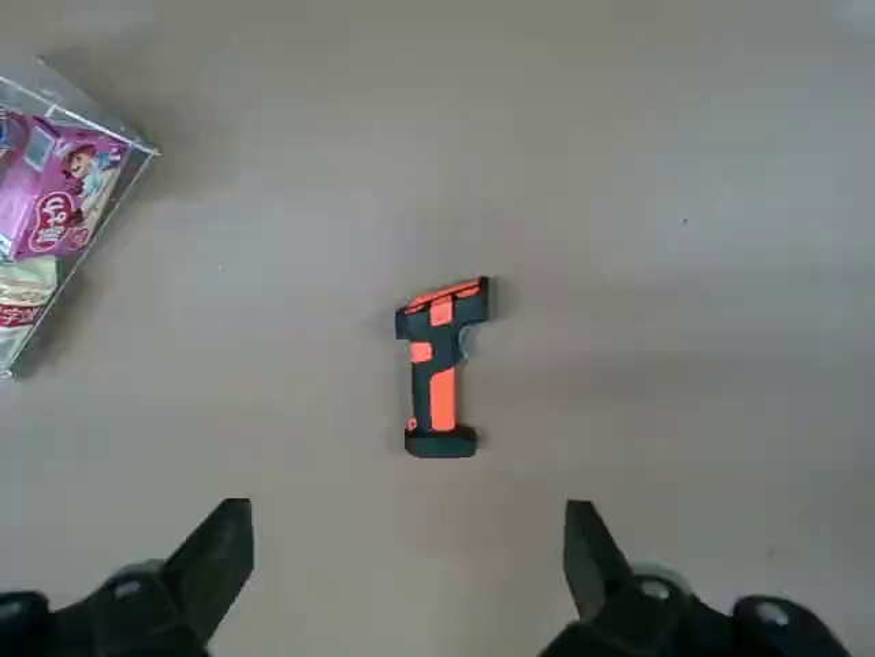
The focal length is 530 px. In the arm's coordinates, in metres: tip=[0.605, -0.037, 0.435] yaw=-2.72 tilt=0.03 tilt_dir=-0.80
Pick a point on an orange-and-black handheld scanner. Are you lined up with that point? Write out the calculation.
Orange-and-black handheld scanner: pixel (432, 320)
Spot straight below the gripper: (442, 345)
Offset right in the picture: about -0.009 m
Offset up in the picture: about 0.026 m
Picture right, in the arm's axes = (cos(yaw), sin(yaw)) = (cos(-2.72), sin(-2.72)) = (-0.912, -0.409)
Picture up, in the arm's axes = (-sin(yaw), cos(yaw)) = (0.409, -0.912)
Move = offset right * picture right + offset up * picture up = -0.009 * (-0.912, -0.409) + 0.026 * (0.409, -0.912) = (0.019, -0.020) m
Target = tip + move = (0.605, -0.037) + (0.019, -0.020) = (0.624, -0.057) m
Length of the move = sqrt(0.019^2 + (-0.020)^2) = 0.028 m
Lined up (within 0.02 m)? 0.028 >= 0.02, so no
